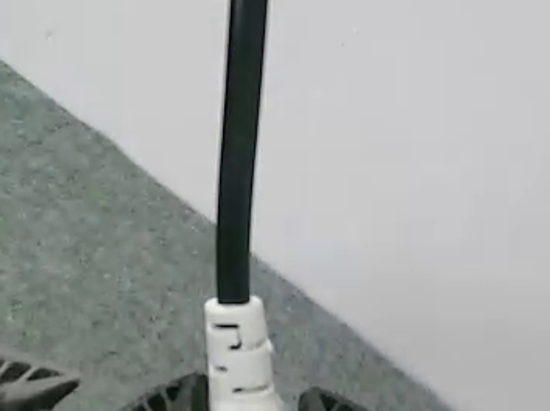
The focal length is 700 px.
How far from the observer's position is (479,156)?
39.9 centimetres

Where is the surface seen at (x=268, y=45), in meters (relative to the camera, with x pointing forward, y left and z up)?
(0.438, 0.004, 0.096)

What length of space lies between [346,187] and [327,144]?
3.2 cm

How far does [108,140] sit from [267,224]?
5.59 inches

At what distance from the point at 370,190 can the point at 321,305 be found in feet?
0.360

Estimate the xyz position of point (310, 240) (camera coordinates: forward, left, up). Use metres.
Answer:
(0.496, -0.025, -0.025)

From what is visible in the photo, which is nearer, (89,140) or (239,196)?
(239,196)

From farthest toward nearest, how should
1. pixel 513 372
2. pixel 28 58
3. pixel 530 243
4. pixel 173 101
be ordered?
pixel 28 58 > pixel 173 101 > pixel 513 372 > pixel 530 243

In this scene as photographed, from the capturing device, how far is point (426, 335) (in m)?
0.483

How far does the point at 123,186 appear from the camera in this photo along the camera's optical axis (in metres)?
0.525

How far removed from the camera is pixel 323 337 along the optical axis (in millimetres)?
495

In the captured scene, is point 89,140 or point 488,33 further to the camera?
point 89,140

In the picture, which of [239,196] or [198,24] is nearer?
[239,196]

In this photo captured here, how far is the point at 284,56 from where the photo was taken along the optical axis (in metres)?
0.436

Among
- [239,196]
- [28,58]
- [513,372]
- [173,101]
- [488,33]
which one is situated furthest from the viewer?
[28,58]

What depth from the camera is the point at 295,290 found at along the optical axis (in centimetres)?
51.6

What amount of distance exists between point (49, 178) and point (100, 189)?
0.035m

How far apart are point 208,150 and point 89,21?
11.9 cm

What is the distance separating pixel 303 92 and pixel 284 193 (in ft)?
0.257

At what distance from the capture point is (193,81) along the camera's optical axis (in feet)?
1.585

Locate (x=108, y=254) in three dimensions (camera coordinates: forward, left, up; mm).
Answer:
(480, 113, -34)

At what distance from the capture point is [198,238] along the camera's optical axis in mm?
517

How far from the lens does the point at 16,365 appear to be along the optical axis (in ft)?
0.452
